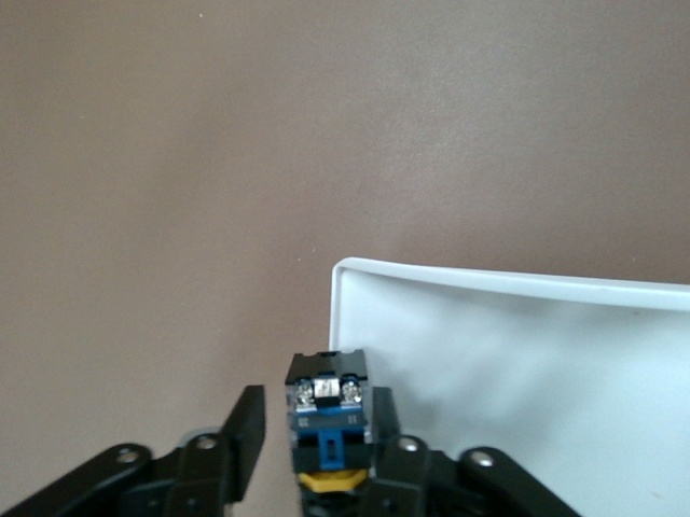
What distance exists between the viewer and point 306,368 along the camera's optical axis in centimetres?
14.6

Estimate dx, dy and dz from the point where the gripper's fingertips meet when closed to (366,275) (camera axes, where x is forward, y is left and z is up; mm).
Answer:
(56, -20, 52)

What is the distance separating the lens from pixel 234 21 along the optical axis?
10.45 inches

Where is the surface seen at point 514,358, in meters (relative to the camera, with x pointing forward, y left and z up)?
(0.215, -0.086, -0.051)

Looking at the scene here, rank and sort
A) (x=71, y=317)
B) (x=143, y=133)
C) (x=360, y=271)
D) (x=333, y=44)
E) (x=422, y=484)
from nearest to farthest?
1. (x=422, y=484)
2. (x=360, y=271)
3. (x=333, y=44)
4. (x=143, y=133)
5. (x=71, y=317)

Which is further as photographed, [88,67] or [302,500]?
[88,67]

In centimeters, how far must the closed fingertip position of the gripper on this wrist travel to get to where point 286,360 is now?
11.9

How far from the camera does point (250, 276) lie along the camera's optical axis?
0.279m

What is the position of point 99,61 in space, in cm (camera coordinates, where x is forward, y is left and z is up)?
(28.9, 17.4, 13.9)

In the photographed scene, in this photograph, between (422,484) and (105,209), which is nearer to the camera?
(422,484)

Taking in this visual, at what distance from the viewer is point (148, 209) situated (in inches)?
11.46

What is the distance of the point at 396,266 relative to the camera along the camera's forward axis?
212mm

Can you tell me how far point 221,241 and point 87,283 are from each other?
0.115 meters

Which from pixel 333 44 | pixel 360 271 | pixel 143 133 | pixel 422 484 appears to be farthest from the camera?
pixel 143 133

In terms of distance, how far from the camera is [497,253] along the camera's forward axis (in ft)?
0.799

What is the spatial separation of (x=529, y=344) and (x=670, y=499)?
104 millimetres

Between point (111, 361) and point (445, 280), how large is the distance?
0.852 feet

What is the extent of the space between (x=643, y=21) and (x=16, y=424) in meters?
0.509

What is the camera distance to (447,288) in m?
0.213

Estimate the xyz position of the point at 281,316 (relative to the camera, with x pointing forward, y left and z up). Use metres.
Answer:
(0.276, 0.044, -0.037)

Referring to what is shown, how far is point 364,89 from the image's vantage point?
25.2 centimetres

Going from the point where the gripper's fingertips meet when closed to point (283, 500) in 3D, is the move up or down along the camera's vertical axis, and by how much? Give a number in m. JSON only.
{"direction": "down", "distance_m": 0.108}

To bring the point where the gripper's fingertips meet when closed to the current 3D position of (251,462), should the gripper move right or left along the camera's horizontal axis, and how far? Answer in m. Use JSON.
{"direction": "left", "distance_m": 0.021}

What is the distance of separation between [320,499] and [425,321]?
10.8cm

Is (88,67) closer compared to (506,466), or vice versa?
(506,466)

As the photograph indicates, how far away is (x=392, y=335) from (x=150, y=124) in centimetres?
21.7

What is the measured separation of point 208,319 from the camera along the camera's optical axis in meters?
0.288
